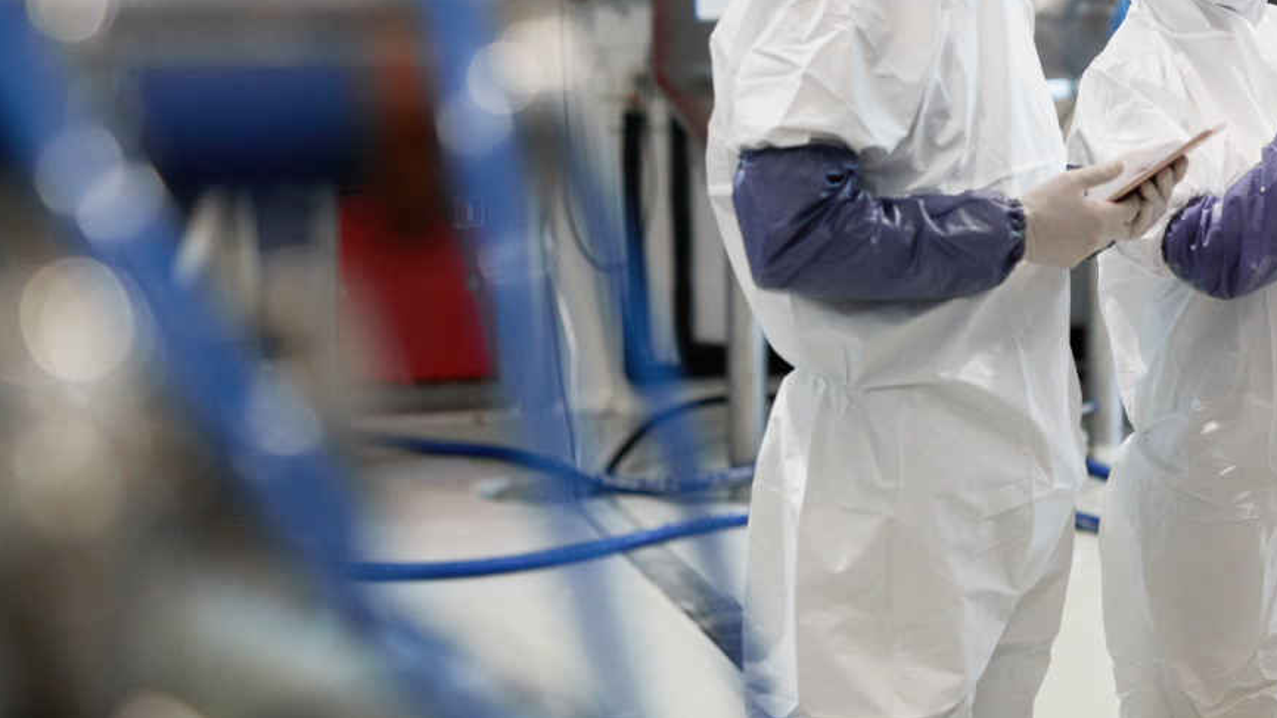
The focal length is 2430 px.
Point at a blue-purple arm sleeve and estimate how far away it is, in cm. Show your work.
Position in the image: (866, 230)
Edge pixels: (738, 208), (1018, 258)
Apparent size = √((1018 - 738)² + (258 - 208)²) = 284 px
Actual size ≈ 32.5 cm
Distance = focal length × actual size / apparent size = 2430 × 32.5 / 284 = 278.1 cm
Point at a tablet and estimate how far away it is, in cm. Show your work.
Position in the image: (1149, 164)
Edge pixels: (1090, 196), (1224, 124)
Apparent size = √((1224 - 1090)² + (196 - 124)²) = 152 px
Actual size ≈ 18.0 cm
Distance = focal length × actual size / apparent size = 2430 × 18.0 / 152 = 287.8 cm
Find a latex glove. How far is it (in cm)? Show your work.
Position in the image: (1083, 215)
Edge pixels: (1025, 233), (1175, 180)
Apparent size = √((1175 - 1025)² + (233 - 180)²) = 159 px
Actual size ≈ 18.7 cm
Distance = focal length × actual size / apparent size = 2430 × 18.7 / 159 = 285.8 cm
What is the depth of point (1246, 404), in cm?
309.6
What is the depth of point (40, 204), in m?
1.890
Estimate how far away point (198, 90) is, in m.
1.903
